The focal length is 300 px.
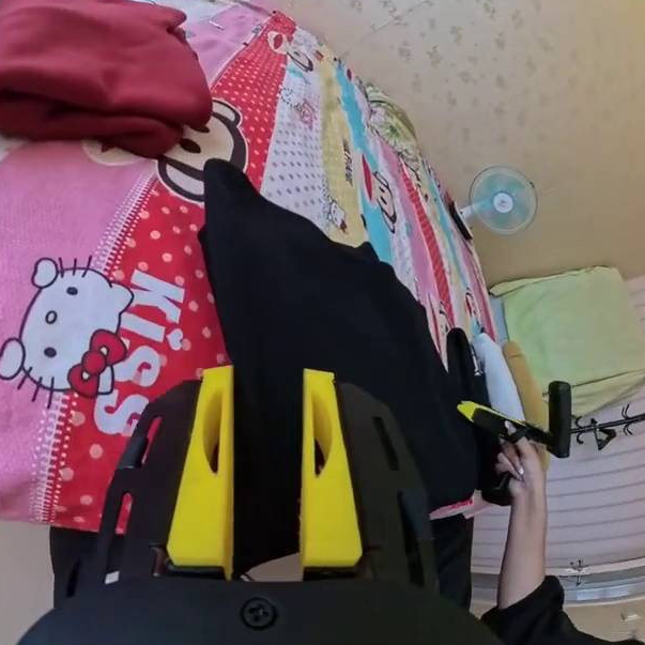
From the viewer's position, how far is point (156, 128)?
0.769ft

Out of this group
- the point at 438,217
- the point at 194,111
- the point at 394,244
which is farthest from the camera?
the point at 438,217

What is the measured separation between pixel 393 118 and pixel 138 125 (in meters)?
1.270

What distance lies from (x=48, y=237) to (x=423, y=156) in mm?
1862

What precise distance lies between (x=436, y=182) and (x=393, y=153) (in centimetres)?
68.6

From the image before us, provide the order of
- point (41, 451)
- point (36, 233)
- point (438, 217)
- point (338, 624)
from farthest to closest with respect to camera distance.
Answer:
point (438, 217)
point (36, 233)
point (41, 451)
point (338, 624)

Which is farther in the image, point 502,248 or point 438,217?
point 502,248

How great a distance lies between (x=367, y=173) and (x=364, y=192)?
0.094 m

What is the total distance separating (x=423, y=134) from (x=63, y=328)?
186.7 cm

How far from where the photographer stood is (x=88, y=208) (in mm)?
175

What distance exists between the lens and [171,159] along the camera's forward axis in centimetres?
26.6

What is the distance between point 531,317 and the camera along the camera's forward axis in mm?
2219

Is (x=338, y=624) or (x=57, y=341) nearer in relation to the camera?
(x=338, y=624)

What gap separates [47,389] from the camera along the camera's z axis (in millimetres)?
118

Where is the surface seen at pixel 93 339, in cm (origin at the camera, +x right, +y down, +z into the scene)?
(-13.5, 0.5, 14.6)

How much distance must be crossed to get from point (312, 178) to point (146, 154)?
26.2 centimetres

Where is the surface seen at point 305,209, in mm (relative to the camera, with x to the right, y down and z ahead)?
(-19, -154, 400)

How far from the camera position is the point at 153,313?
183 millimetres

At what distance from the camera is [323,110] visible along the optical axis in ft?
2.103

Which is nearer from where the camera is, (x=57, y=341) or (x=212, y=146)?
(x=57, y=341)

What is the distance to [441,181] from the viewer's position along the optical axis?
1738 millimetres

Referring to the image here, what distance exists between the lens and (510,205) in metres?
1.477

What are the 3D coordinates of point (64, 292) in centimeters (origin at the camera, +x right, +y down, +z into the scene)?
(-15.5, -2.6, 14.2)
